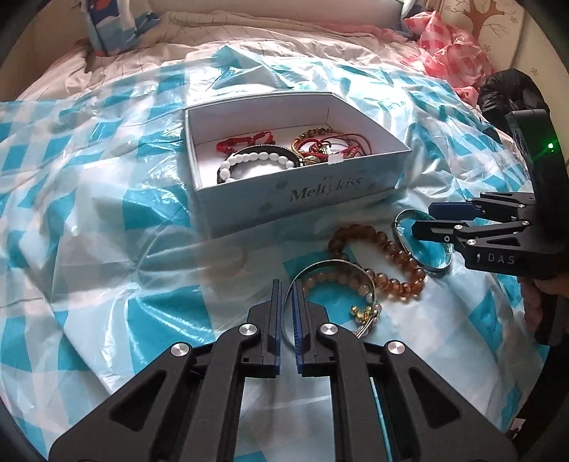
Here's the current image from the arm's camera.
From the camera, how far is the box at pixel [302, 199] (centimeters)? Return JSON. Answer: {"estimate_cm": 15.3}
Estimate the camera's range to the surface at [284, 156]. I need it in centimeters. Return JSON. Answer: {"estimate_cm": 20.2}
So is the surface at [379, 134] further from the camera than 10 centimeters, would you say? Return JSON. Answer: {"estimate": true}
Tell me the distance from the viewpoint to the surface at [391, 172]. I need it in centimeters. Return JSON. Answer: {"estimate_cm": 17.2}
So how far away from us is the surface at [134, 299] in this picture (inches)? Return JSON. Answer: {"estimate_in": 4.7}
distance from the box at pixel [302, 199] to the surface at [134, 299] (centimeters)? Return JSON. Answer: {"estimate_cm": 13.8}
